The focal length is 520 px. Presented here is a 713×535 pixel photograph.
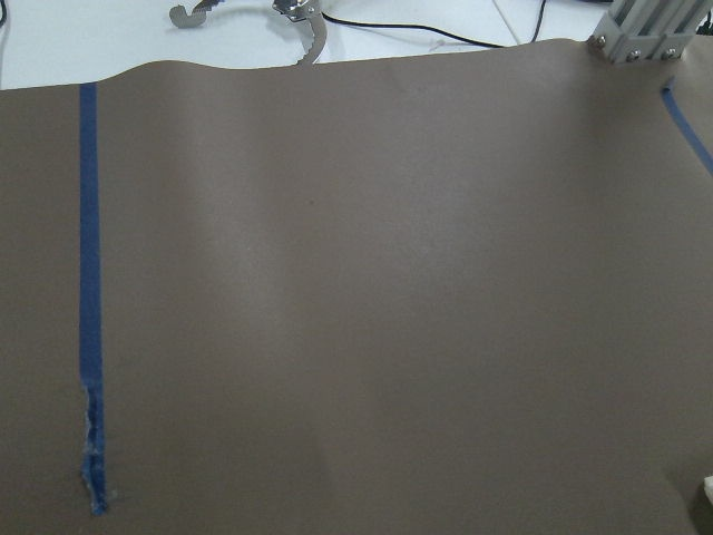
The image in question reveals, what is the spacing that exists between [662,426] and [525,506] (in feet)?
0.282

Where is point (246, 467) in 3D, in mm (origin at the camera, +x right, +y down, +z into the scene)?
(-49, 87, 228)

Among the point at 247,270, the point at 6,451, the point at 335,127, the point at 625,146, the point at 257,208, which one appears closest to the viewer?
the point at 6,451

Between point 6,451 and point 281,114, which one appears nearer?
point 6,451

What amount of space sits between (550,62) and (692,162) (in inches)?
4.82

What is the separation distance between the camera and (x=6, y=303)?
0.253 meters

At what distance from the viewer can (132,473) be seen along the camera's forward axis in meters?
0.222

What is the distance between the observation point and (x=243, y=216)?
293 millimetres

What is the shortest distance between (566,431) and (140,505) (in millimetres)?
197

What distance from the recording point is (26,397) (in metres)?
0.233

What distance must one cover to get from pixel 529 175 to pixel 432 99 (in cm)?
8.5

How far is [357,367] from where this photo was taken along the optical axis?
25.7cm

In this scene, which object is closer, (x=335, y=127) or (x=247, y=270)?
(x=247, y=270)

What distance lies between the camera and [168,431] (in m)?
0.232

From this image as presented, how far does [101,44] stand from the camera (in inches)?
19.42

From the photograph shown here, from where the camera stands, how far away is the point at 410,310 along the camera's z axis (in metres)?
0.275

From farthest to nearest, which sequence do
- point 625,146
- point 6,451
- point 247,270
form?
point 625,146
point 247,270
point 6,451

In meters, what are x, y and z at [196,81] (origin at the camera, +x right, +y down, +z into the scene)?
(-0.104, -0.123, 0.337)

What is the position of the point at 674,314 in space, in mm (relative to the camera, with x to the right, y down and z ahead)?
(179, 25, 292)

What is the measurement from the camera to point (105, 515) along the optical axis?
0.214 metres

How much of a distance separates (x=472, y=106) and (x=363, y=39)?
0.237 meters

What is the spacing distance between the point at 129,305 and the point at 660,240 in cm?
30.7

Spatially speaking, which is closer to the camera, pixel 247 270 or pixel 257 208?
pixel 247 270
